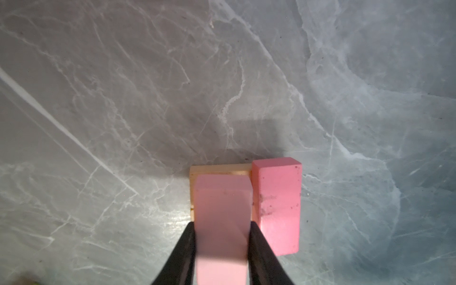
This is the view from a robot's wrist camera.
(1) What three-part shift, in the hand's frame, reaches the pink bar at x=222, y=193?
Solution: 0.1 centimetres to the right, 3.1 centimetres up and 0.2 centimetres back.
